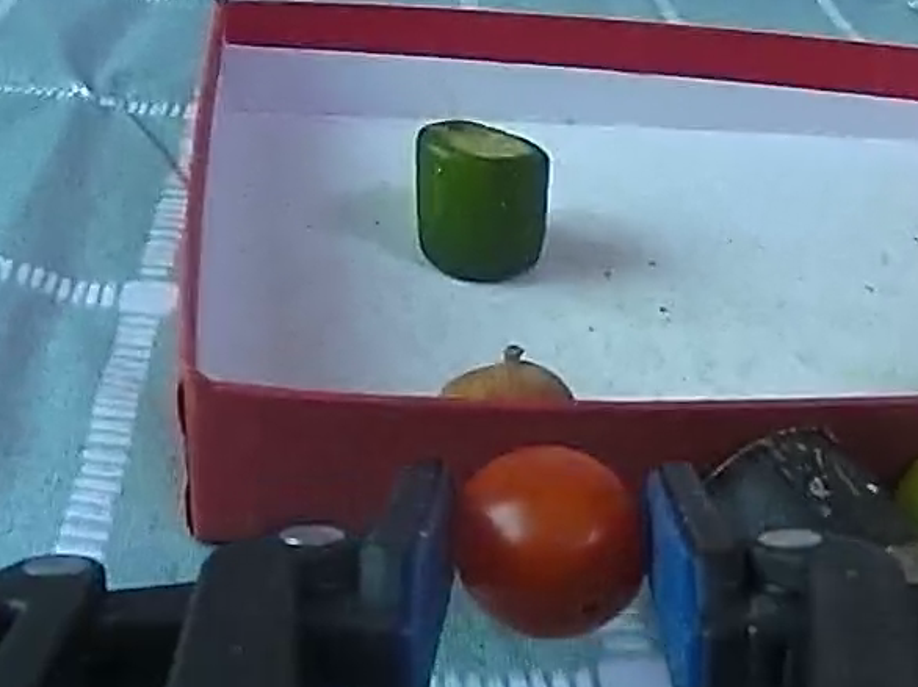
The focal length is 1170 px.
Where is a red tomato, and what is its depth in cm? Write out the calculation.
Location: (547, 539)
Endpoints: (549, 445), (549, 637)
Size in the image = 637 - 445 = 192 px
Real size ~ 2.3 cm
Depth = focal length * real size / size in the image = 1170 * 2.3 / 192 = 14.0 cm
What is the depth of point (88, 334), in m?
0.231
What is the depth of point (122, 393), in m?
0.216
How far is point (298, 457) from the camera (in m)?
0.179
